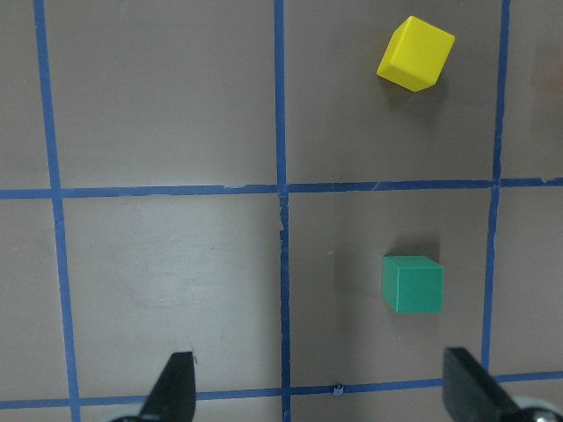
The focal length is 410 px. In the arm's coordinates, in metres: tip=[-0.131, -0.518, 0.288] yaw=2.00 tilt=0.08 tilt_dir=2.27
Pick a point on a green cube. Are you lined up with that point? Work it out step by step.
Green cube: pixel (413, 279)
Where the gripper would land: (277, 240)
Offset right in the image ≈ 0.137 m
Offset up in the image ≈ -0.036 m
Image right, in the arm's axes = (cos(yaw), sin(yaw)) = (cos(2.00), sin(2.00)) = (-0.416, 0.909)
Image up, in the arm's axes = (-sin(yaw), cos(yaw)) = (-0.909, -0.416)
Move = offset right × image right + offset up × image up = 0.137 × (-0.416, 0.909) + (-0.036) × (-0.909, -0.416) = (-0.024, 0.140) m
New position = tip + move = (-0.131, -0.518) + (-0.024, 0.140) = (-0.155, -0.378) m
Distance to move = √((-0.024)² + 0.140²) = 0.142 m
Lined up (within 0.02 m)? 0.142 ≥ 0.02, so no
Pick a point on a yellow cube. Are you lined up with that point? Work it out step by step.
Yellow cube: pixel (419, 47)
Where the gripper would land: (277, 240)
Offset right in the image ≈ 0.137 m
Offset up in the image ≈ 0.190 m
Image right, in the arm's axes = (cos(yaw), sin(yaw)) = (cos(2.00), sin(2.00)) = (-0.416, 0.909)
Image up, in the arm's axes = (-sin(yaw), cos(yaw)) = (-0.909, -0.416)
Move = offset right × image right + offset up × image up = 0.137 × (-0.416, 0.909) + 0.190 × (-0.909, -0.416) = (-0.230, 0.045) m
New position = tip + move = (-0.131, -0.518) + (-0.230, 0.045) = (-0.361, -0.473) m
Distance to move = √((-0.230)² + 0.045²) = 0.234 m
Lined up (within 0.02 m)? 0.234 ≥ 0.02, so no
